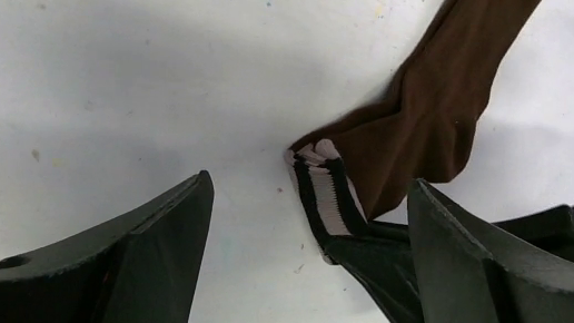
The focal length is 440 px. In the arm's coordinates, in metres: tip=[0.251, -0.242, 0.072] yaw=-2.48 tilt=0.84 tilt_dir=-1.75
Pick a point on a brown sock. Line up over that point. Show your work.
Brown sock: pixel (354, 167)
Going straight down, the gripper lands at: (223, 134)
Gap right in the image ≈ 0.069 m
Gap up in the image ≈ -0.032 m
Image right, in the arm's axes = (cos(yaw), sin(yaw)) = (cos(-2.48), sin(-2.48)) = (-0.789, -0.614)
Image up, in the arm's axes = (-sin(yaw), cos(yaw)) = (0.614, -0.789)
Move = gap right × image right + gap up × image up = 0.069 × (-0.789, -0.614) + (-0.032) × (0.614, -0.789) = (-0.074, -0.017) m
New position = tip + move = (0.251, -0.242) + (-0.074, -0.017) = (0.177, -0.259) m
Distance to move = √((-0.074)² + (-0.017)²) = 0.076 m
Lined up already (within 0.02 m)? 0.076 ≥ 0.02, so no
